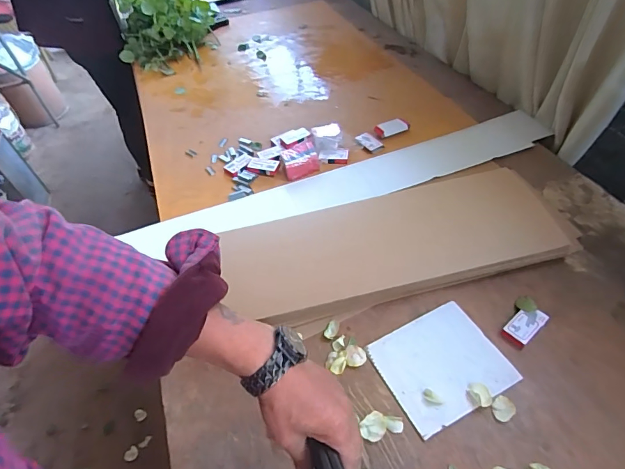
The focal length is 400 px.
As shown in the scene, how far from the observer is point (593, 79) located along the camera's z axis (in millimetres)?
777

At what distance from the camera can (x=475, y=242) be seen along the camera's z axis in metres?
0.686

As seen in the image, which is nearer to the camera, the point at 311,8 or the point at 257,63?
the point at 257,63

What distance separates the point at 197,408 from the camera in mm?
581

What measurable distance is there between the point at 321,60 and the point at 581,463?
3.987 feet

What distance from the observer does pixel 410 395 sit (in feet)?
1.853

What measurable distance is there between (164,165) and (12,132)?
5.102 ft

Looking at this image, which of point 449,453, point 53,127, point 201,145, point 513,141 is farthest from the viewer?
point 53,127

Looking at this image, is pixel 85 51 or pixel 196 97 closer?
pixel 196 97

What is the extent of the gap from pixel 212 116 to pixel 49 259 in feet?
2.846

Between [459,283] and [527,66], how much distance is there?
2.089 feet

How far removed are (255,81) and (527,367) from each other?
105.1cm

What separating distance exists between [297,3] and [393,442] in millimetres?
1608

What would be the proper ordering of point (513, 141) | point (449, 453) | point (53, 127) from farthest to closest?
point (53, 127) → point (513, 141) → point (449, 453)

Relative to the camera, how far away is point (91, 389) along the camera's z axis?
132.5 cm

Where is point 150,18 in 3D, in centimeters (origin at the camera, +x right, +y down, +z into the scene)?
(-52.2, -69.4, 132.5)

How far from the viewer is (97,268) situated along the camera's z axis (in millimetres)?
329

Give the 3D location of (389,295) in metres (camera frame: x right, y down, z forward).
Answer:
(0.128, 0.102, 0.660)

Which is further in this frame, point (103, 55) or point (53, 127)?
point (53, 127)

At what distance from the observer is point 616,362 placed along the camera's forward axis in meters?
0.572

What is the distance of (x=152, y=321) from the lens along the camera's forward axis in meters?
0.334

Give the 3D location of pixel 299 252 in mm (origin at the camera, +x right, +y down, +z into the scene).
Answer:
(-22, 32, 697)

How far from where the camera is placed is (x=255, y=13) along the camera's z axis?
1580 millimetres
